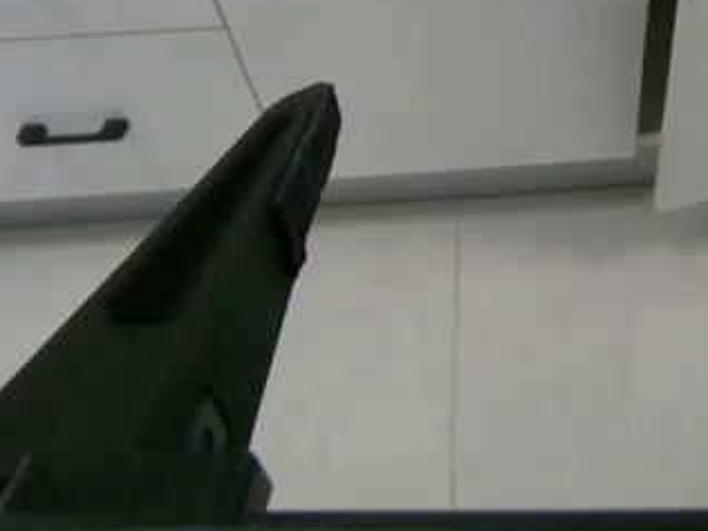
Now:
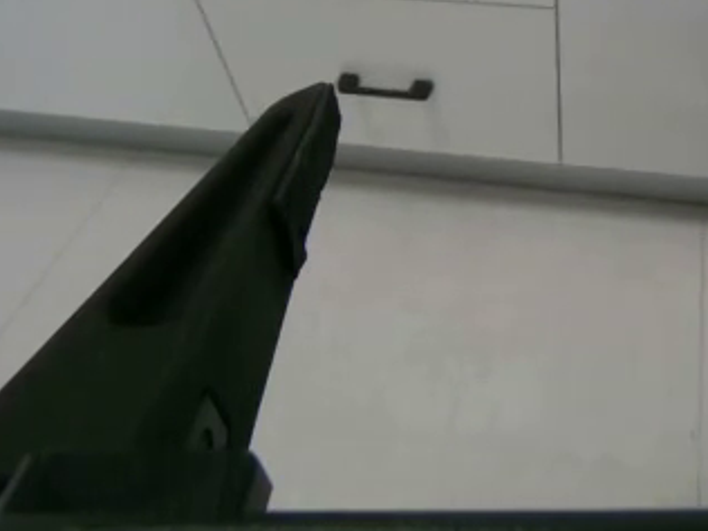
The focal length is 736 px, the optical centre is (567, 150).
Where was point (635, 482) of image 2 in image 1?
[386, 491]
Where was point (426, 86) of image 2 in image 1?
[120, 125]
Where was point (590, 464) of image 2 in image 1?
[340, 482]
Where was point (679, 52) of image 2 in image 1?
[363, 54]
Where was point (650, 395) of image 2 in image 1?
[403, 400]
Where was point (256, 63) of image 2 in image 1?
out of view
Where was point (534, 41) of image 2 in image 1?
[214, 63]
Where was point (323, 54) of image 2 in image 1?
out of view
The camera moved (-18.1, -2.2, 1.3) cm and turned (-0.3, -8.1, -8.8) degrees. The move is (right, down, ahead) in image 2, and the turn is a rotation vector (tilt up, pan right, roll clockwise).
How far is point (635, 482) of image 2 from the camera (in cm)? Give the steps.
In image 1: (386, 491)
Lens distortion: small
With the camera's turn undone = (386, 491) rotated by (0.3, 8.1, 8.8) degrees = (446, 454)
Shift in x = 446 − 635 = -189 px
Pixels from centre = 446 − 567 = -121 px
Depth = (focal length × move right − pixels from centre × move ahead) / shift = (736 × (-18.1) − (-121) × 1.3) / (-189) = (-13321.6 − (-157.3)) / (-189) = -13164.3 / (-189) = 69.7 cm
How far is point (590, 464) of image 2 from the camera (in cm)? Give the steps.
In image 1: (340, 482)
Lens distortion: small
With the camera's turn undone = (340, 482) rotated by (0.3, 8.1, 8.8) degrees = (405, 436)
Shift in x = 405 − 590 = -185 px
Pixels from centre = 405 − 567 = -162 px
Depth = (focal length × move right − pixels from centre × move ahead) / shift = (736 × (-18.1) − (-162) × 1.3) / (-185) = (-13321.6 − (-210.6)) / (-185) = -13111 / (-185) = 70.9 cm
